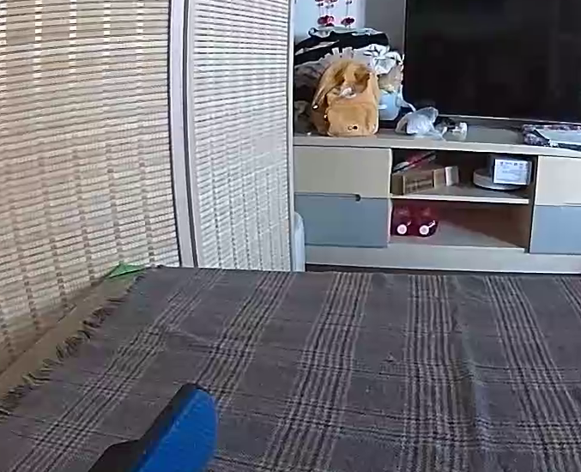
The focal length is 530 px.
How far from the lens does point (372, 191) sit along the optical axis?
1845 mm

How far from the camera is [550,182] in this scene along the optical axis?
1.658 metres

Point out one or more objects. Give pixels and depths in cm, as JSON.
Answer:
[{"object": "plaid-covered table", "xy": [434, 372], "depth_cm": 56.5}]

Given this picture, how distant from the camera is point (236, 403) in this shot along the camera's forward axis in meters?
0.535

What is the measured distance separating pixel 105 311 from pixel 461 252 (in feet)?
4.617

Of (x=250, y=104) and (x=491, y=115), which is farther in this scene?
(x=491, y=115)

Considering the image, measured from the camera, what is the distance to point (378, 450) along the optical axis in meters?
0.451

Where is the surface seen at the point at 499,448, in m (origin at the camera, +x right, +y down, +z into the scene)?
(0.183, 0.197, 0.428)

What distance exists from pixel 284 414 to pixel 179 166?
1.938 feet

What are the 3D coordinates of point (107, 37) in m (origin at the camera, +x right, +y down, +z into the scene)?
(-0.329, -0.327, 0.823)

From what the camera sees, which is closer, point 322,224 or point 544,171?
point 544,171

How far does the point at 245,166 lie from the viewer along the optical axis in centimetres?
121.3

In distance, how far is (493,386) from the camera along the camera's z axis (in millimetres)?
526

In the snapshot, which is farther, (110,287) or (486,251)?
(486,251)

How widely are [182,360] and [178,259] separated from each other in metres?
0.423

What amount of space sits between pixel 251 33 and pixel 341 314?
72.2 cm

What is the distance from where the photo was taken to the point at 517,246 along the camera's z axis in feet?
5.877

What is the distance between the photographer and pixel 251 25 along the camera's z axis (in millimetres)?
1137
